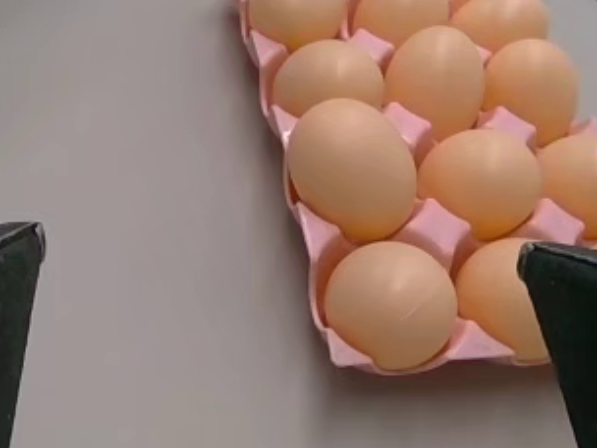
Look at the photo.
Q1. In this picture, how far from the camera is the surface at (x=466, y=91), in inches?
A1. Roughly 11.8 in.

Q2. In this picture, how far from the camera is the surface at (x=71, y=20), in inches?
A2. Roughly 13.4 in.

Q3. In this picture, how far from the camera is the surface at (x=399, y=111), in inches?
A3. Roughly 11.5 in.

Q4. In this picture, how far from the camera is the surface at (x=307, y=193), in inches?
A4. Roughly 10.0 in.

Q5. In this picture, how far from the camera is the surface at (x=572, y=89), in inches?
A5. Roughly 12.4 in.

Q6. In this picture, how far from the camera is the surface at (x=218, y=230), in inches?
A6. Roughly 11.1 in.

